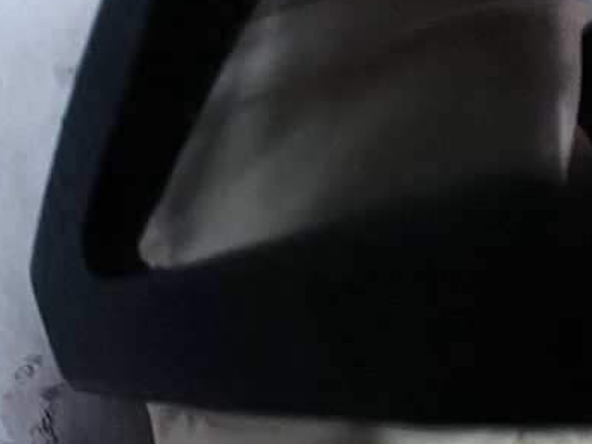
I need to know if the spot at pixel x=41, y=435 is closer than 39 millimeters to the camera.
no

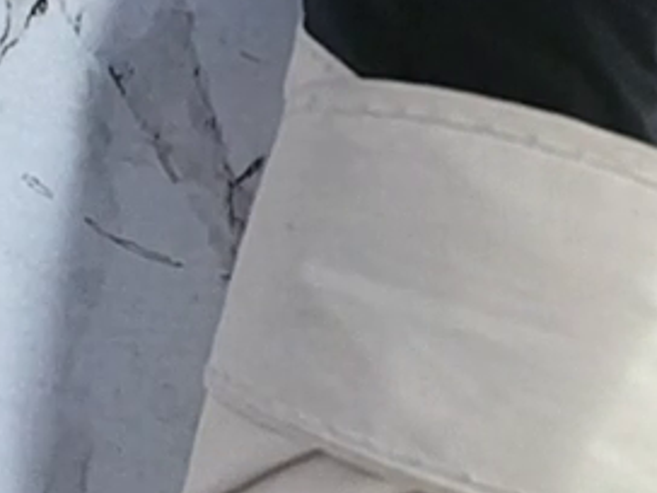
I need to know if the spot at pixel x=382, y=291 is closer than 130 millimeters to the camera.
yes

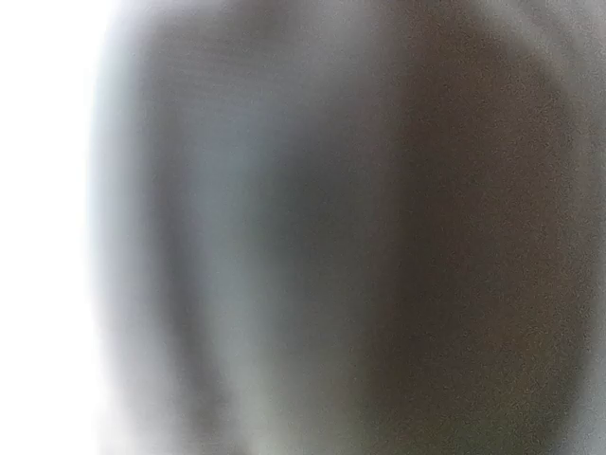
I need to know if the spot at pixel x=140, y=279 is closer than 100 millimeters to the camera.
yes

